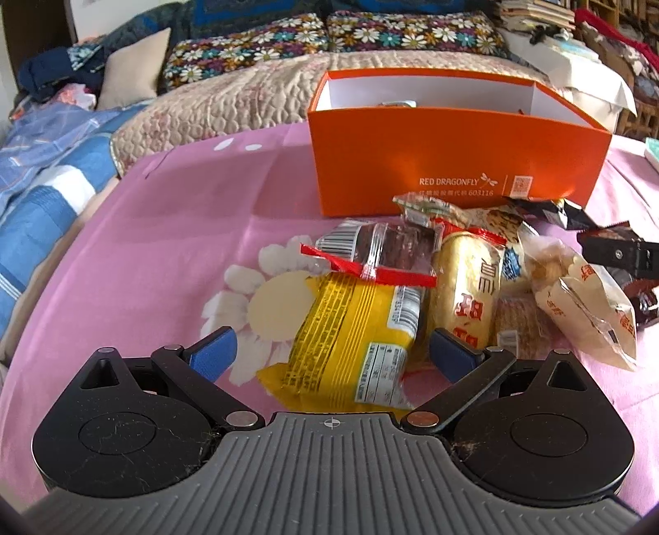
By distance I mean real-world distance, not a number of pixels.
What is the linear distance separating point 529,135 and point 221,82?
0.966 meters

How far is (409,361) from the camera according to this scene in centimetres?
16.1

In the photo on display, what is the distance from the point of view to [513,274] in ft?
0.678

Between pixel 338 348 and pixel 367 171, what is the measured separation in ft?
0.508

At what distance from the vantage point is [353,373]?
5.34 inches

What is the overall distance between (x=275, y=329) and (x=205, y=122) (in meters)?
0.749

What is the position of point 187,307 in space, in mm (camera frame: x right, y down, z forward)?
(-122, 38, 229)

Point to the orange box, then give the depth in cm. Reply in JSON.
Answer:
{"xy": [412, 152], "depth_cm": 22.8}

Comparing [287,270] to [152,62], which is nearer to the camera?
[287,270]

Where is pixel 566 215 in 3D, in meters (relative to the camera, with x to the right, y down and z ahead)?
(0.188, -0.037, 0.200)

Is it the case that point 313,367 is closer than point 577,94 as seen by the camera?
Yes

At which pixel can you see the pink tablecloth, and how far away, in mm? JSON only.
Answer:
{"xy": [136, 231], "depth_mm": 317}

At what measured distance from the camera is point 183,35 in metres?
1.034

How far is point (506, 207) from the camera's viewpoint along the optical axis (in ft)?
0.793

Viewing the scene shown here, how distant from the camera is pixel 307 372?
0.452 feet

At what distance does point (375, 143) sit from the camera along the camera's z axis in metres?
0.225

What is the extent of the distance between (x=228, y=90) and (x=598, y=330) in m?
0.933

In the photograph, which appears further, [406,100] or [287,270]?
[406,100]

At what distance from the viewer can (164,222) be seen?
31.8 centimetres
